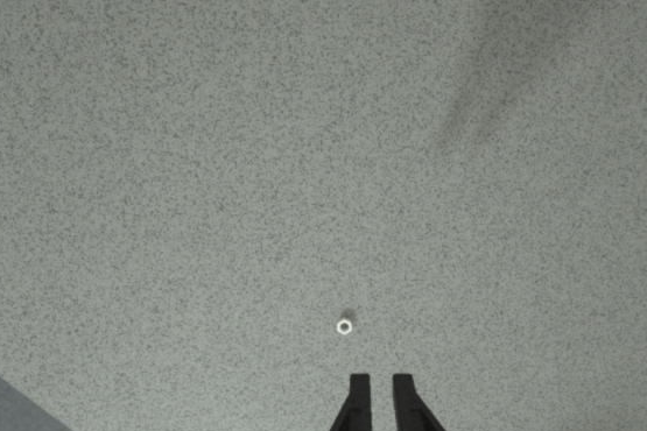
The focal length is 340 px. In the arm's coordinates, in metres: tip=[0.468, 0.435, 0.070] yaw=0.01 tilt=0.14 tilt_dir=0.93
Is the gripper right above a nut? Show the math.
Nut: pixel (344, 330)
Where the gripper would land: (362, 317)
Offset right in the image ≈ -0.013 m
Offset up in the image ≈ -0.008 m
Image right, in the arm's axes = (cos(yaw), sin(yaw)) = (cos(0.01), sin(0.01)) = (1.000, 0.010)
Image up, in the arm's axes = (-sin(yaw), cos(yaw)) = (-0.010, 1.000)
Move = offset right × image right + offset up × image up = -0.013 × (1.000, 0.010) + (-0.008) × (-0.010, 1.000) = (-0.013, -0.008) m
Goal = tip + move = (0.468, 0.435) + (-0.013, -0.008) = (0.455, 0.427) m
Distance to move = √((-0.013)² + (-0.008)²) = 0.015 m
Lined up (within 0.02 m)? 0.015 < 0.02, so yes
